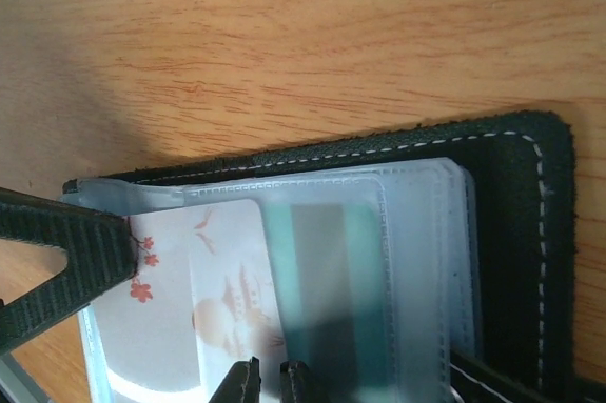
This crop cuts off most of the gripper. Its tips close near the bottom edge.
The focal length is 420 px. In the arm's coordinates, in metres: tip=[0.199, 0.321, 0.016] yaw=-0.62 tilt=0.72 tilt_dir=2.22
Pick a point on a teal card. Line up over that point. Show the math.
Teal card: at (339, 273)
Where the gripper would land: (276, 379)
Offset right in the picture ≈ 0.014 m
Offset up in the picture ≈ 0.028 m
Picture right, in the arm's axes = (cos(yaw), sin(yaw)) = (cos(-0.62), sin(-0.62)) = (0.814, -0.581)
Picture up, in the arm's axes = (-sin(yaw), cos(yaw)) = (0.581, 0.814)
Move = offset right · picture right + offset up · picture up = 0.014 · (0.814, -0.581) + 0.028 · (0.581, 0.814) = (0.028, 0.015) m
Target = tip + move = (0.199, 0.321) + (0.028, 0.015) = (0.227, 0.336) m
Distance to move = √(0.028² + 0.015²) = 0.032 m
Lined up before moving (within 0.02 m)? 0.032 ≥ 0.02, so no
